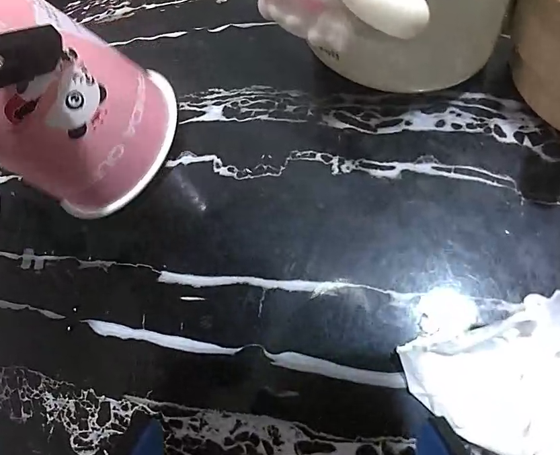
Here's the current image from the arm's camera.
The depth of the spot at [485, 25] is 13.7 cm.
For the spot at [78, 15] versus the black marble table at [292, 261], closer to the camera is the black marble table at [292, 261].
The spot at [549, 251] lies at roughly 15.7 cm from the camera.
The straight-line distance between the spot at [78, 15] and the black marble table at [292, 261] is 29.3 cm.
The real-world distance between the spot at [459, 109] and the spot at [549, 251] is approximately 8.1 cm.
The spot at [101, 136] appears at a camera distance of 16.7 cm.
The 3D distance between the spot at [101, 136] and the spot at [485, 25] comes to 16.6 cm.
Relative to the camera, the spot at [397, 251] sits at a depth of 17.3 cm.
